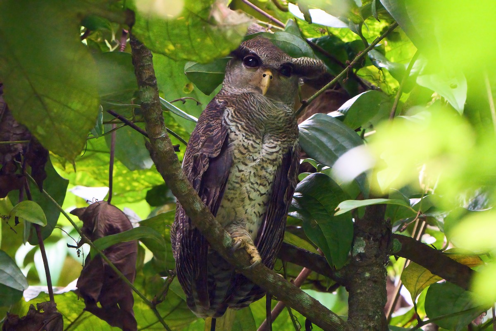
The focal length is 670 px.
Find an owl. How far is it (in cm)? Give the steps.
Location: (242, 173)
Edge pixels: (206, 316), (272, 42)
Apparent span = sqrt((272 - 206)**2 + (316 - 42)**2) = 282 px
Actual span ~ 41.0 cm
Depth = focal length * actual span / apparent span = 670 * 41.0 / 282 = 97.4 cm
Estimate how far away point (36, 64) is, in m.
0.526
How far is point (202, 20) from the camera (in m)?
0.565
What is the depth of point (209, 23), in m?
0.568
